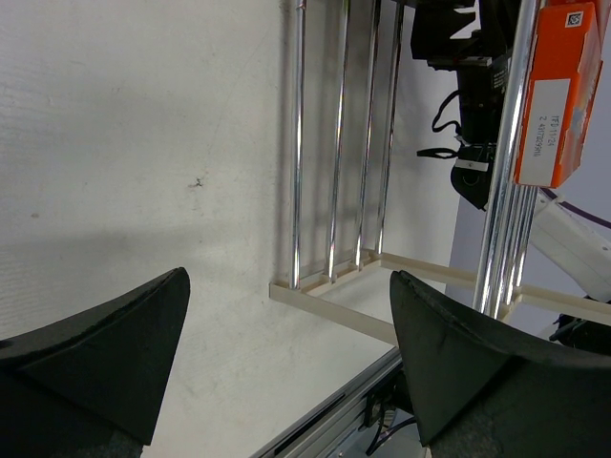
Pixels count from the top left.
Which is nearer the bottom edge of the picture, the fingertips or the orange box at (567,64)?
the fingertips
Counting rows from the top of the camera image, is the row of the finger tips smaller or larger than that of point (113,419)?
smaller
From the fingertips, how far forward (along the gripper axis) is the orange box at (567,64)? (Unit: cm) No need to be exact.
around 13 centimetres
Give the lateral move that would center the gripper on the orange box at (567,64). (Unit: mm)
right 152 millimetres
